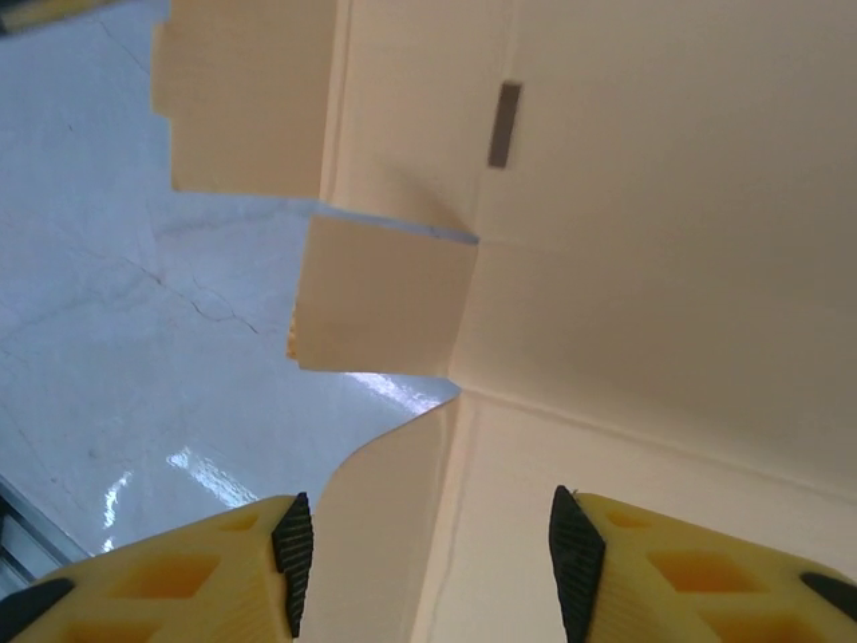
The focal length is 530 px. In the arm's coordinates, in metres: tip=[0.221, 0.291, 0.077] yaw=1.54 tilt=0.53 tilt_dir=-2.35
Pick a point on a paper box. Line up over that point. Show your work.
Paper box: pixel (643, 268)
Going straight down, the gripper lands at: (517, 423)
Gap right in the picture ~ 0.032 m
Gap up in the picture ~ 0.044 m
Picture right, in the arm's axes = (cos(yaw), sin(yaw)) = (cos(1.54), sin(1.54)) = (0.031, 1.000)
Picture up, in the arm's axes = (-sin(yaw), cos(yaw)) = (-1.000, 0.031)
Move = gap right * picture right + gap up * picture up = 0.032 * (0.031, 1.000) + 0.044 * (-1.000, 0.031) = (-0.043, 0.033) m
Goal = tip + move = (0.221, 0.291) + (-0.043, 0.033) = (0.178, 0.324) m
Distance to move = sqrt((-0.043)**2 + 0.033**2) = 0.054 m
Lined up already (within 0.02 m)? 0.054 >= 0.02, so no
